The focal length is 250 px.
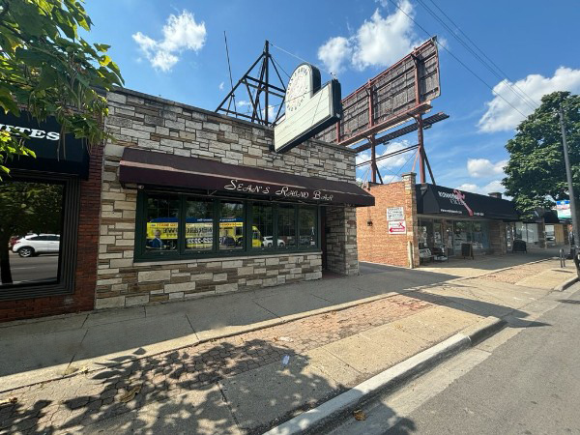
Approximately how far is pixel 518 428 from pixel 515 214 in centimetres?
2153

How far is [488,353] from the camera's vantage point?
4.09 m

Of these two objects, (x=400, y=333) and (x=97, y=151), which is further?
(x=97, y=151)

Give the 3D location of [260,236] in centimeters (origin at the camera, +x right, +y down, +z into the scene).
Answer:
(-90, 57, 773)

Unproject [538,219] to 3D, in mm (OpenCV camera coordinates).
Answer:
(22652, 220, 23109)

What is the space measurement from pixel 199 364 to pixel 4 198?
5237 millimetres

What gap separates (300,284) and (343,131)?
14.7 m

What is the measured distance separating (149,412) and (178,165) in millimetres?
4730

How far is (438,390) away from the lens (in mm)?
3152

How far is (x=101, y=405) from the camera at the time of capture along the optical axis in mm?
2664

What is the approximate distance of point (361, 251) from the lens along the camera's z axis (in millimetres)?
15422

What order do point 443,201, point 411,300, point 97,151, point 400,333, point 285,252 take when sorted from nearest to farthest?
point 400,333 → point 97,151 → point 411,300 → point 285,252 → point 443,201

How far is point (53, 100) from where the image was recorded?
123 inches

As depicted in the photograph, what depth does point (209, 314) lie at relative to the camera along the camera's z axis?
5371mm

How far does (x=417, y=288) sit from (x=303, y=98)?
6.57 meters

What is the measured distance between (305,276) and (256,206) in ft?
9.41

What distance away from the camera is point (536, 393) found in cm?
301

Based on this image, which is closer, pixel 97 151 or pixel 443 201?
pixel 97 151

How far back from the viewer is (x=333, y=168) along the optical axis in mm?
9312

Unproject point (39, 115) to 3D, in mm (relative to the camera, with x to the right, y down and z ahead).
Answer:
(-2967, -1206, 3004)

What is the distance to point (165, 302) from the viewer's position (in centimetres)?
611

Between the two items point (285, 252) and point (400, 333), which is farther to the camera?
point (285, 252)

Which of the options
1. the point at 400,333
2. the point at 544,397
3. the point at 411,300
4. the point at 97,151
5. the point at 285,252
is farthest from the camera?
the point at 285,252
